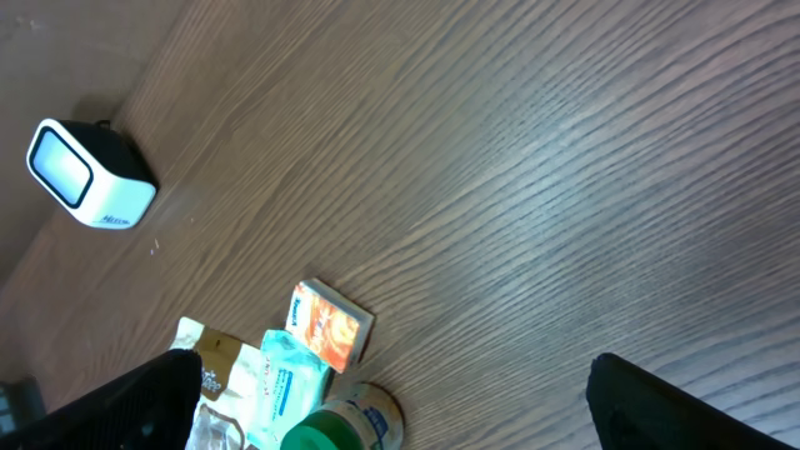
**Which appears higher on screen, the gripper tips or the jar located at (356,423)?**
the gripper tips

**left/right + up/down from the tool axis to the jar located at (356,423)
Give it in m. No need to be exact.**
left 0.03, down 0.20

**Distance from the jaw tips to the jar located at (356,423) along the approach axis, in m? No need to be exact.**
0.15

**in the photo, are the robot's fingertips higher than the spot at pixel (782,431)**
yes

